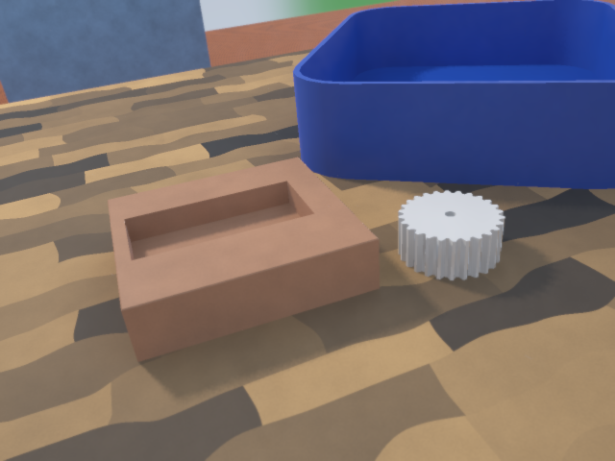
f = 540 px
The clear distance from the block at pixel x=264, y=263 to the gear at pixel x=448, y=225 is 21 mm.
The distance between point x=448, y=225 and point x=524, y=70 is 354 mm.
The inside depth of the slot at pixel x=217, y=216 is 15 mm.
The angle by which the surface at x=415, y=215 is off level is 0 deg.
